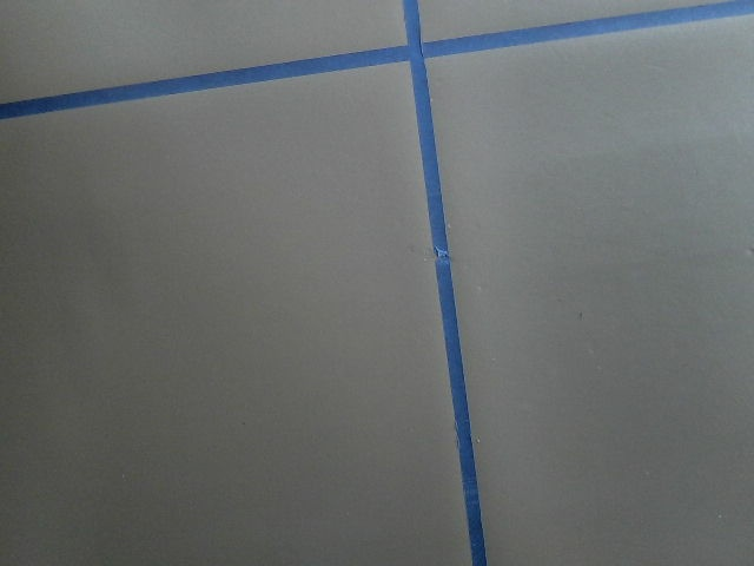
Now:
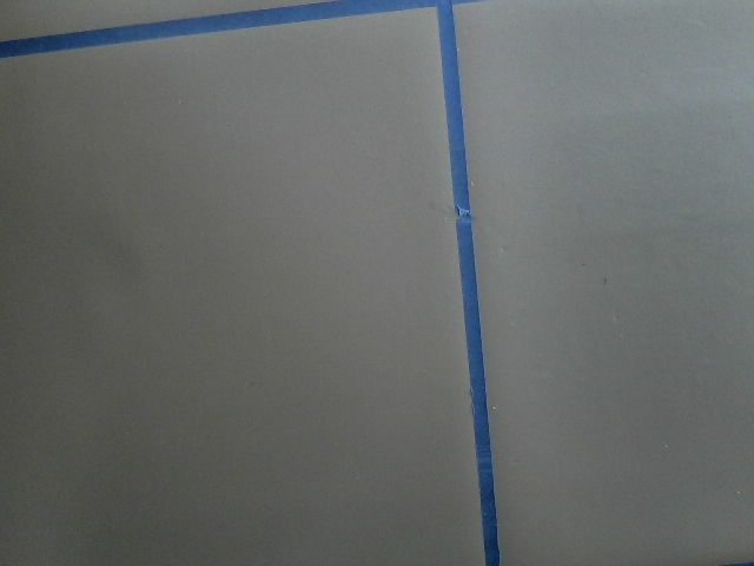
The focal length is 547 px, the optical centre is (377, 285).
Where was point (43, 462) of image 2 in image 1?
[42, 507]
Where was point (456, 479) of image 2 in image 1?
[444, 511]
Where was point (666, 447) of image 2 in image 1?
[646, 474]
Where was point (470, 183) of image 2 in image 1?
[447, 225]
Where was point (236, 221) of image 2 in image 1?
[224, 268]
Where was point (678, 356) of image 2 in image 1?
[653, 385]
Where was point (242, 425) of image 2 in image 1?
[235, 464]
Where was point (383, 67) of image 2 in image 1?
[361, 119]
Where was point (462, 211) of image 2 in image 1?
[440, 252]
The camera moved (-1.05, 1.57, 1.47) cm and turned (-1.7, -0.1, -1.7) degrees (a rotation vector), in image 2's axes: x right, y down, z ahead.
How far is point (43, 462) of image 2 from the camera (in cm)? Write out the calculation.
Same point in image 1: (42, 507)
Lens distortion: small
Without the rotation = (42, 507) rotated by (1.7, 0.1, 1.7) degrees = (41, 478)
Disparity in y = 478 - 462 = 16 px
Pixels from centre = 478 - 285 = 193 px
Depth = (focal length * move down - pixels from centre * move ahead) / disparity = (547 * 1.57 - 193 * 1.47) / 16 = (858.79 - 283.71) / 16 = 575.08 / 16 = 35.9 cm
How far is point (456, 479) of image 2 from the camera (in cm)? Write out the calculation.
Same point in image 1: (444, 511)
Lens distortion: small
Without the rotation = (444, 511) rotated by (1.7, 0.1, 1.7) degrees = (438, 494)
Disparity in x = 438 - 456 = -18 px
Pixels from centre = 438 - 377 = 61 px
Depth = (focal length * move right - pixels from centre * move ahead) / disparity = (547 * (-1.05) - 61 * 1.47) / (-18) = (-574.35 - 89.67) / (-18) = -664.02 / (-18) = 36.9 cm
